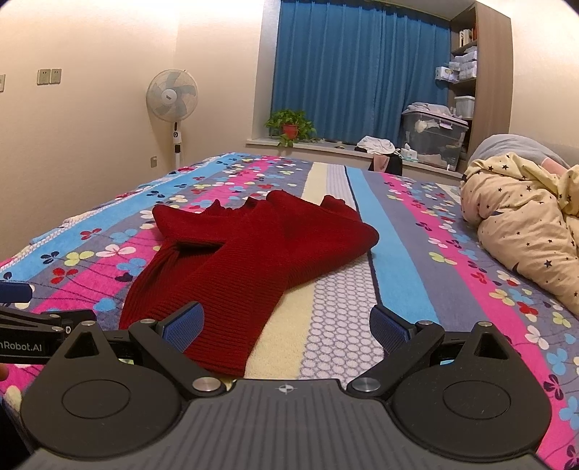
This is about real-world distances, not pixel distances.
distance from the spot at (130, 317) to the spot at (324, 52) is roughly 9.4 feet
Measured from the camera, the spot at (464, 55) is 5.5 feet away.
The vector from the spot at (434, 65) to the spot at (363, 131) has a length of 3.7 feet.
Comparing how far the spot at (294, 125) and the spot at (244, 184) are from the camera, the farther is the spot at (294, 125).
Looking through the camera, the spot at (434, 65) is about 6.8 feet away.
